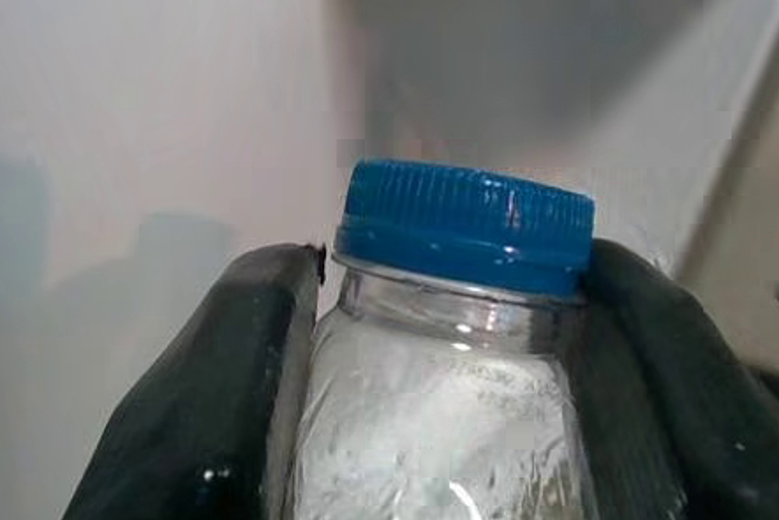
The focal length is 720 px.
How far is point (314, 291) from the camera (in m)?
0.10
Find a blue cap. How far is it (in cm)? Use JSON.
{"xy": [467, 222], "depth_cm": 8.1}
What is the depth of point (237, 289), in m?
0.08
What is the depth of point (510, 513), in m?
0.08
